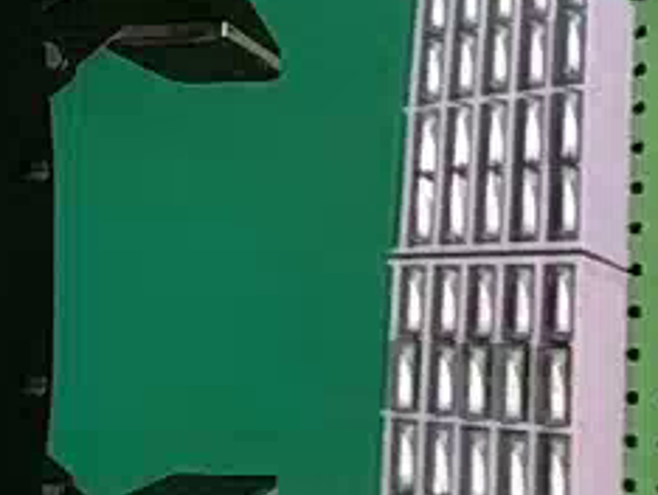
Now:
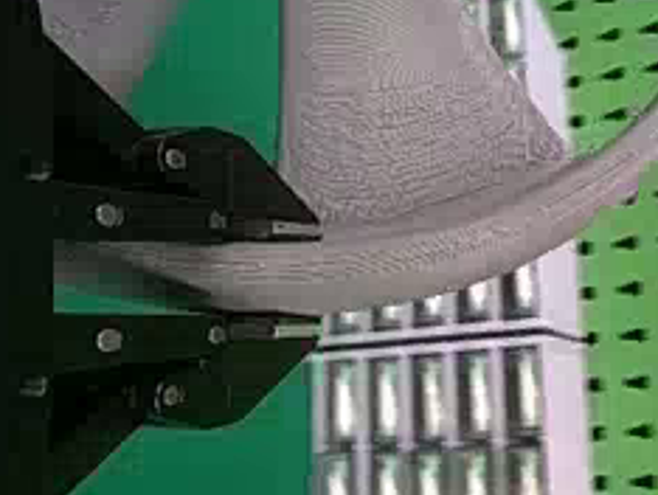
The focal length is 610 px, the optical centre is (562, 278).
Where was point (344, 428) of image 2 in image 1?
[413, 322]
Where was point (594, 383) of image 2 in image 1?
[634, 310]
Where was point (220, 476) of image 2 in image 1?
[314, 346]
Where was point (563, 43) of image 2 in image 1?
out of view
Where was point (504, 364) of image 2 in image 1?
[546, 278]
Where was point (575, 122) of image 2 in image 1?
[639, 69]
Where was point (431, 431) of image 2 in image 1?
[481, 329]
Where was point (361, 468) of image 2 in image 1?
[424, 355]
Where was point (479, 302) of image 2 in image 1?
[530, 223]
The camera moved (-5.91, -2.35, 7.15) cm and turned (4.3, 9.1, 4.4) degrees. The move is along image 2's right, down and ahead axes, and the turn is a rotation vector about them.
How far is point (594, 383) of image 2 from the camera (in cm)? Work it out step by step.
In image 1: (634, 310)
Lens distortion: small
With the camera's turn undone = (634, 310) rotated by (-4.3, -9.1, -4.4) degrees = (541, 354)
Parallax in x = 541 - 594 = -53 px
Pixels from centre = 541 - 562 = -21 px
Depth = (focal length * move right - pixels from centre * move ahead) / parallax = (610 * (-5.91) - (-21) * 7.15) / (-53) = (-3605.1 - (-150.15)) / (-53) = -3454.95 / (-53) = 65.2 cm
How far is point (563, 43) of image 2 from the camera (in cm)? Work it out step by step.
In image 1: out of view, so can't triangulate
Depth ~ 72.2 cm
